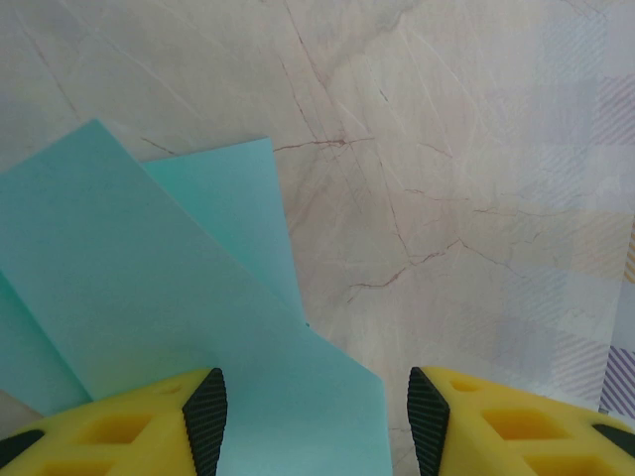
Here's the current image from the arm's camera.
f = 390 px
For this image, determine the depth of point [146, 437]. 0.060m.
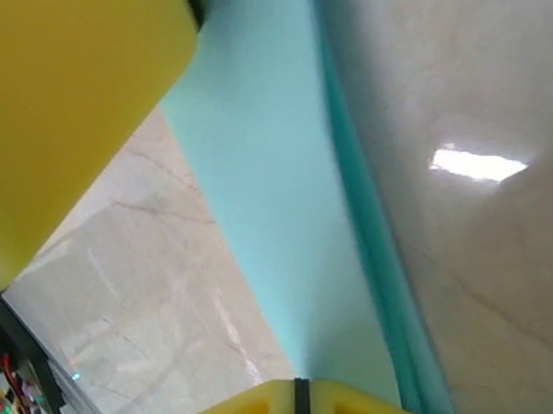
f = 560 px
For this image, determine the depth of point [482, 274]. 0.064m.
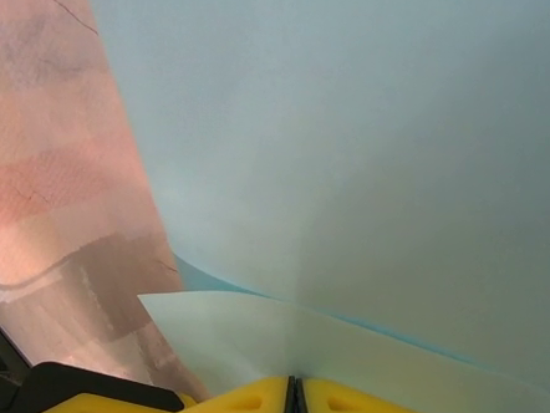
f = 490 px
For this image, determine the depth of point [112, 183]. 0.122m.
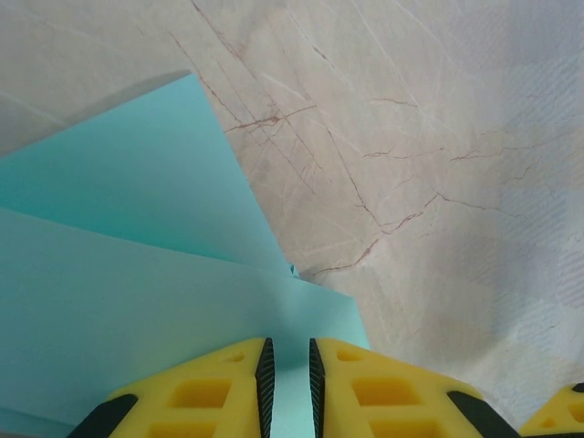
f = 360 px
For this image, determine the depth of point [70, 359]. 0.064m.
